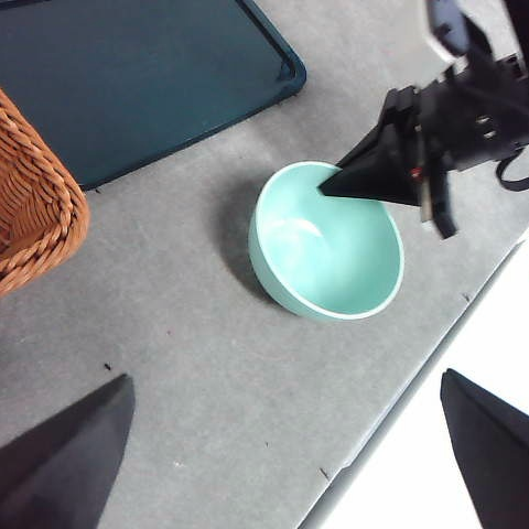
Once the photo is flipped top to bottom, which side of the frame holds the brown wicker basket at (x=8, y=209), left or right?
Answer: left
Turning the image 90 degrees clockwise, in which half would the brown wicker basket at (x=8, y=209) land, top or bottom?
Answer: top
